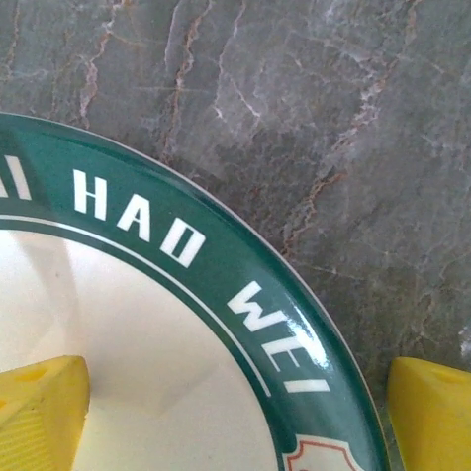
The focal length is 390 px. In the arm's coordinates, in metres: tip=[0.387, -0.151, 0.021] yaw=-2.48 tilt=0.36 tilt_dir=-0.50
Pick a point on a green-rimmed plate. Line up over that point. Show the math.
Green-rimmed plate: at (164, 242)
Spot straight below the gripper: (239, 375)
Offset right in the image ≈ -0.014 m
Offset up in the image ≈ 0.034 m
Image right, in the arm's axes = (cos(yaw), sin(yaw)) = (cos(-2.48), sin(-2.48)) = (-0.789, -0.614)
Image up, in the arm's axes = (-sin(yaw), cos(yaw)) = (0.614, -0.789)
Move = offset right * image right + offset up * image up = -0.014 * (-0.789, -0.614) + 0.034 * (0.614, -0.789) = (0.032, -0.018) m
New position = tip + move = (0.387, -0.151) + (0.032, -0.018) = (0.419, -0.169) m
Length of the move = sqrt(0.032^2 + (-0.018)^2) = 0.037 m
Lined up before moving (within 0.02 m)? 0.037 >= 0.02, so no
